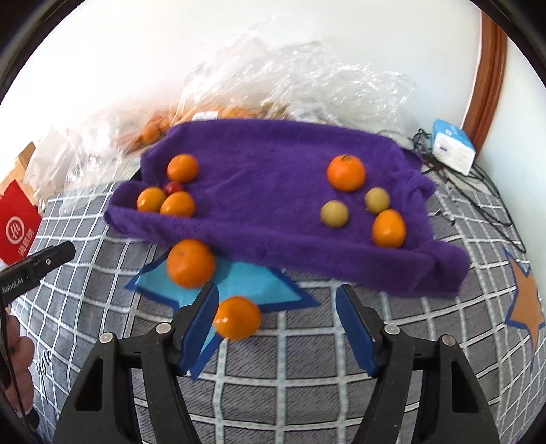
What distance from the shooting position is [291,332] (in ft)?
0.462

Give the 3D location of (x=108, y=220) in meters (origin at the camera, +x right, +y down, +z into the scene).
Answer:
(-0.199, -0.015, 0.190)

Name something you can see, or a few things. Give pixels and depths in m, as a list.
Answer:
- purple towel [273,164]: 0.253 m
- checked bedcover [307,393]: 0.111 m
- small orange [237,318]: 0.127 m
- small red fruit [173,187]: 0.206 m
- bigger orange [191,262]: 0.147 m

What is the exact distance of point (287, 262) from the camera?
16.2cm

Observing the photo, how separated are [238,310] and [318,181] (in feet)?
0.545

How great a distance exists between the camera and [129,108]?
35.4 cm

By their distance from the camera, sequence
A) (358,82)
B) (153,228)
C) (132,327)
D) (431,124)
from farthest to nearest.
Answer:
1. (431,124)
2. (358,82)
3. (153,228)
4. (132,327)

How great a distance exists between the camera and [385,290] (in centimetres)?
15.4

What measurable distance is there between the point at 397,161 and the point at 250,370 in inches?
10.73

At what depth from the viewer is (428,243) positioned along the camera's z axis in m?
0.142

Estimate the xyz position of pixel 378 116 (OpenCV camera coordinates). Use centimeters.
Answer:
(18.7, -21.4, 31.1)

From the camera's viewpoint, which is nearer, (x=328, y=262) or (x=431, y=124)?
(x=328, y=262)

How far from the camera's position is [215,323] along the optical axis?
0.416 feet

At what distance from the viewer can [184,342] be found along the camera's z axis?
0.214 ft

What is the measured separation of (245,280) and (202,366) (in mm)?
78

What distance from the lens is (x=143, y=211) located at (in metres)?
0.166

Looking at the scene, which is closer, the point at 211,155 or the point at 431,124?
the point at 211,155

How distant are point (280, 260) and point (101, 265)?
194mm
